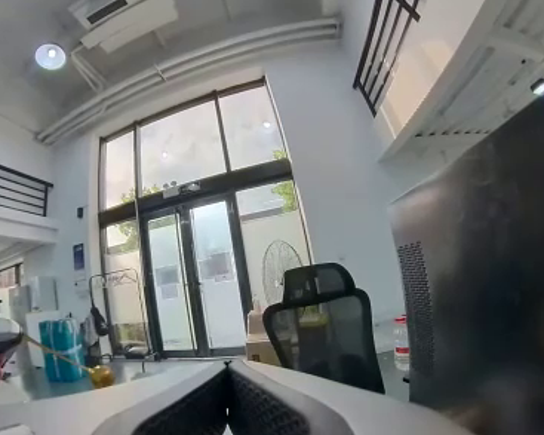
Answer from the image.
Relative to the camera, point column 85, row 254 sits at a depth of 298.0 cm.
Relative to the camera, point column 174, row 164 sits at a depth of 354.8 cm.
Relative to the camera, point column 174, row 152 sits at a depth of 360.2 cm.
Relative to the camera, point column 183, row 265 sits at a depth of 315.2 cm.
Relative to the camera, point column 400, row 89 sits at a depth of 204.4 cm.
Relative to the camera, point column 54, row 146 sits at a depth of 363.1 cm.
